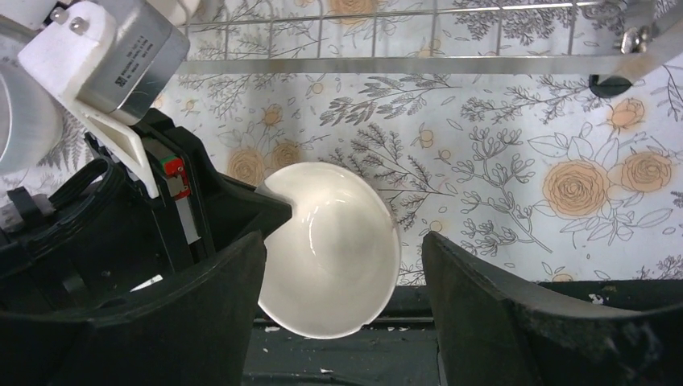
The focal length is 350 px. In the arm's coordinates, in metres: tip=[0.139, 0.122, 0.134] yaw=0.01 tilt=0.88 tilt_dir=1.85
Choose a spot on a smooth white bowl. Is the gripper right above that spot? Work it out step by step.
Smooth white bowl: at (333, 260)
Spot straight below the gripper: (382, 221)
Offset right in the picture ≈ -0.040 m
Offset up in the picture ≈ -0.032 m
Picture right, in the arm's axes = (cos(yaw), sin(yaw)) = (cos(0.01), sin(0.01)) = (1.000, 0.010)
Picture up, in the arm's axes = (-sin(yaw), cos(yaw)) = (-0.010, 1.000)
Move = offset right × picture right + offset up × picture up = -0.040 × (1.000, 0.010) + (-0.032) × (-0.010, 1.000) = (-0.040, -0.032) m
Target = tip + move = (0.139, 0.122) + (-0.040, -0.032) = (0.099, 0.090) m
Length of the move = √((-0.040)² + (-0.032)²) = 0.051 m
Lined up (within 0.02 m)? 0.051 ≥ 0.02, so no
